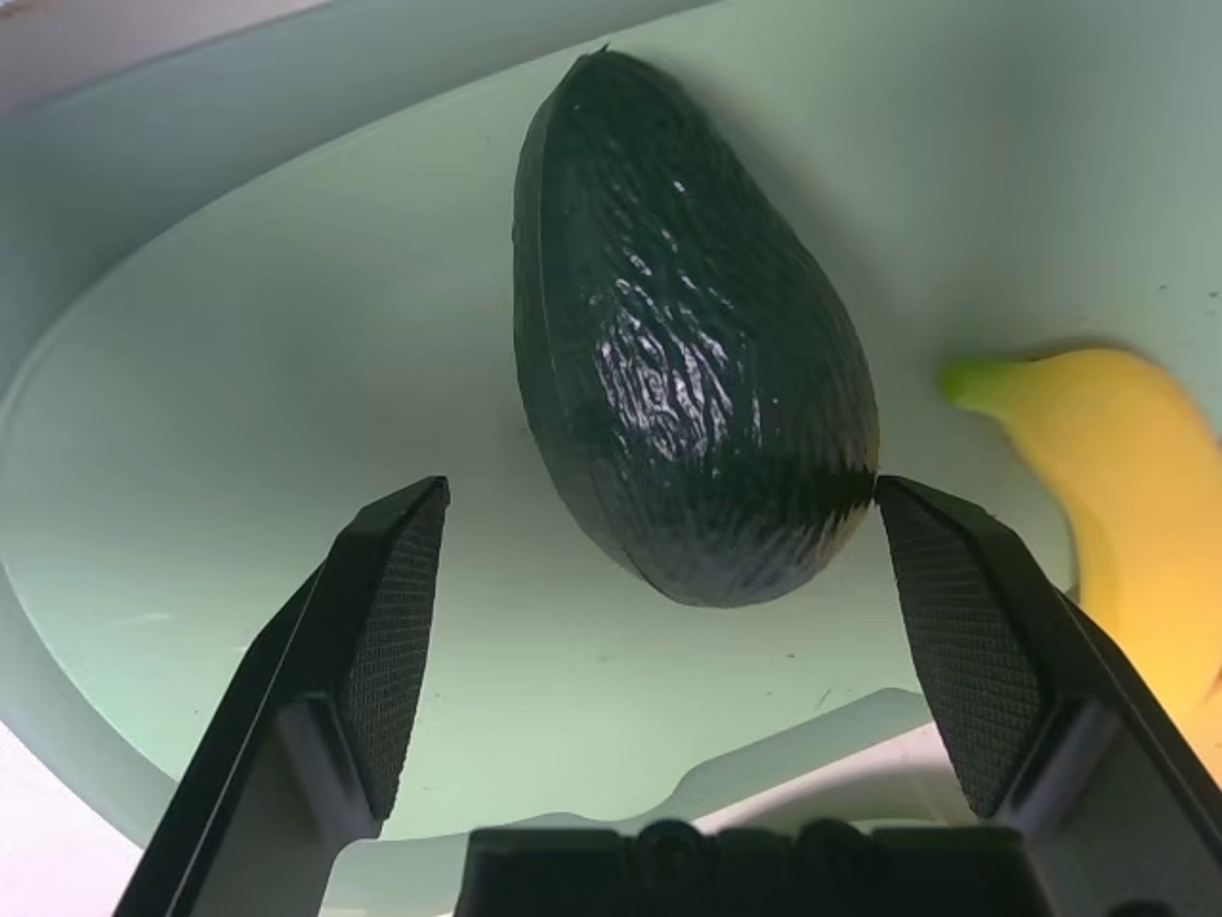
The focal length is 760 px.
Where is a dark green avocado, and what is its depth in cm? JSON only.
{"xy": [688, 344], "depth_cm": 10.7}
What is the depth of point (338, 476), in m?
0.155
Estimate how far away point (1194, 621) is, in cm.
19.4
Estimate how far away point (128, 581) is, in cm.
15.6
